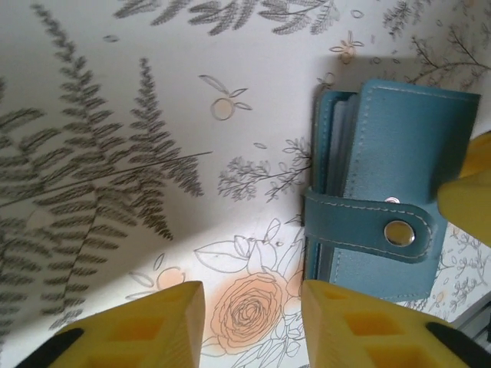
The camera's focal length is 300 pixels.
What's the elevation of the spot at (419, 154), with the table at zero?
25 mm.
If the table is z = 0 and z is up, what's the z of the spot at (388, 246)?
39 mm.
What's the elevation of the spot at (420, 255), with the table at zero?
46 mm.
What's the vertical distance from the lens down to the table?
102 mm.
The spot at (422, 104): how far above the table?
25 mm.
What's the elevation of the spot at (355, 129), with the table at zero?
19 mm.
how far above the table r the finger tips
31 mm.
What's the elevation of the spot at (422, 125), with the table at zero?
25 mm.
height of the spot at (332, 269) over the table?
16 mm.
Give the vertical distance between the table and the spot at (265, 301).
0 mm.
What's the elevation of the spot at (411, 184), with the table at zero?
24 mm.
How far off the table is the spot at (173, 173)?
0 mm.
